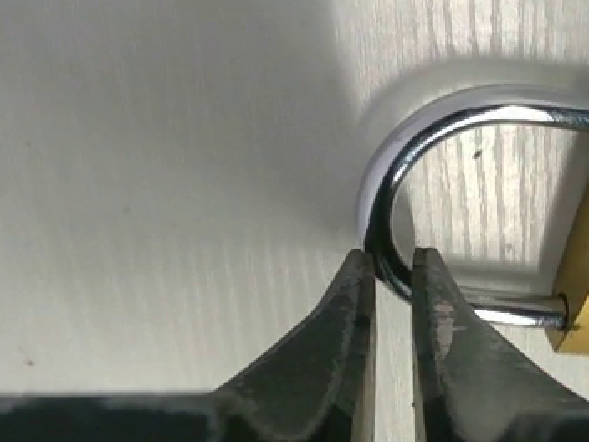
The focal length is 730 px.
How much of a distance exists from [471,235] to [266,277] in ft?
0.148

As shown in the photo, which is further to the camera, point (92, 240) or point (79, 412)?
point (92, 240)

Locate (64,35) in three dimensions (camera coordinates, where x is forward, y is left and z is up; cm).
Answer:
(13.4, 4.0, 3.3)

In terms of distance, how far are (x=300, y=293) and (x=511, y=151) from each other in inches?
2.18

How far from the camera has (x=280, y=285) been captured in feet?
0.527

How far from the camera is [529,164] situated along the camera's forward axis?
14.7 cm

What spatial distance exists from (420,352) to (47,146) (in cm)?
8.6

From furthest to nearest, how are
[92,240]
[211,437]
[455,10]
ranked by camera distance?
[92,240] → [455,10] → [211,437]

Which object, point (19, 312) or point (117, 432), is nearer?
point (117, 432)

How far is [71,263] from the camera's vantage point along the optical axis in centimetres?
15.7

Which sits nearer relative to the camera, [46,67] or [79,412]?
[79,412]

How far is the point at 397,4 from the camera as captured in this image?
0.131m

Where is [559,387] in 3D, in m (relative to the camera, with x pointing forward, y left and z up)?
(0.080, -0.030, -0.019)

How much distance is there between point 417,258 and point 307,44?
46 mm

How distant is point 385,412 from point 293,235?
0.183ft

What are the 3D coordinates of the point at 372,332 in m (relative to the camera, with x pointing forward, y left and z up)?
(0.110, -0.012, -0.017)

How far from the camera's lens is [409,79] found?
0.138 metres

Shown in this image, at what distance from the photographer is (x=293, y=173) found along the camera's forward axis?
14.8 cm

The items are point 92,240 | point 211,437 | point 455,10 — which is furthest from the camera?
point 92,240

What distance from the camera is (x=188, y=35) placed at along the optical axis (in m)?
0.134

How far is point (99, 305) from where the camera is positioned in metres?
0.162

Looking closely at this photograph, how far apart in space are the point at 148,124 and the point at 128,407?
0.365 ft

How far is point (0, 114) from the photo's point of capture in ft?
0.463
